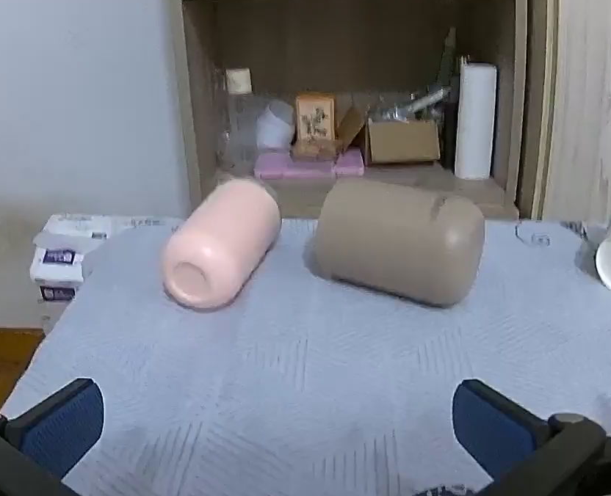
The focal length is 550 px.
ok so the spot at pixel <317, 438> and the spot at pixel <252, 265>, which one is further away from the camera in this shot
the spot at pixel <252, 265>

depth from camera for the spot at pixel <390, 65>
about 96.2 cm

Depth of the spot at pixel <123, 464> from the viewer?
about 24.3 cm

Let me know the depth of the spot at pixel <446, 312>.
about 36.2 cm

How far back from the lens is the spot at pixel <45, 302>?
about 94.3 cm

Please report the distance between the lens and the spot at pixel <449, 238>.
about 33.9 cm

